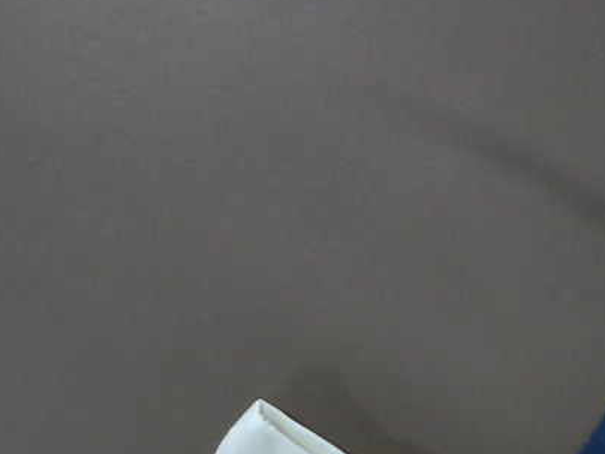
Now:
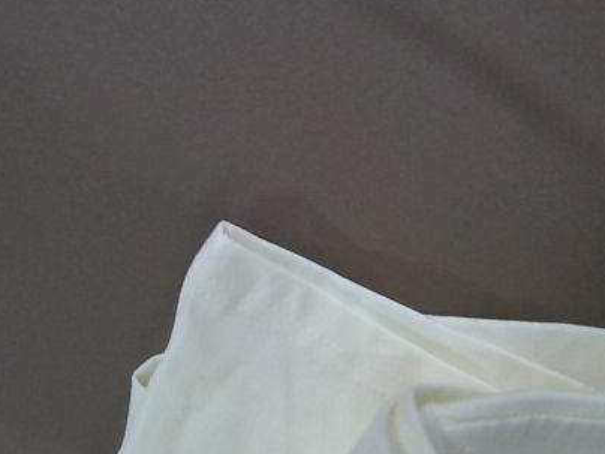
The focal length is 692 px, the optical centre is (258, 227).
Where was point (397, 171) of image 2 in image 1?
[348, 322]
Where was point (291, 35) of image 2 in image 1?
[247, 198]
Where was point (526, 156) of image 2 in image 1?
[468, 308]
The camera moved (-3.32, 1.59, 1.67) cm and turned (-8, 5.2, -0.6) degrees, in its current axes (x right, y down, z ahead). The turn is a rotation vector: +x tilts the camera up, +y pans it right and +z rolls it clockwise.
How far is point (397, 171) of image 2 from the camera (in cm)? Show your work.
Same point in image 1: (348, 322)
Lens distortion: small
Corrected for the turn = (348, 322) rotated by (8, -5.2, 0.6) degrees = (284, 225)
Disparity in x = 284 - 397 = -113 px
Pixels from centre = 284 - 258 = 26 px
Depth = (focal length * move right - pixels from centre * move ahead) / disparity = (692 * (-3.32) - 26 * 1.67) / (-113) = (-2297.44 - 43.42) / (-113) = -2340.86 / (-113) = 20.7 cm
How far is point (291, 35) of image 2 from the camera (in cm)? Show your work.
Same point in image 1: (247, 198)
Lens distortion: small
Corrected for the turn = (247, 198) rotated by (8, -5.2, 0.6) degrees = (184, 99)
Disparity in x = 184 - 291 = -107 px
Pixels from centre = 184 - 258 = -74 px
Depth = (focal length * move right - pixels from centre * move ahead) / disparity = (692 * (-3.32) - (-74) * 1.67) / (-107) = (-2297.44 - (-123.58)) / (-107) = -2173.86 / (-107) = 20.3 cm
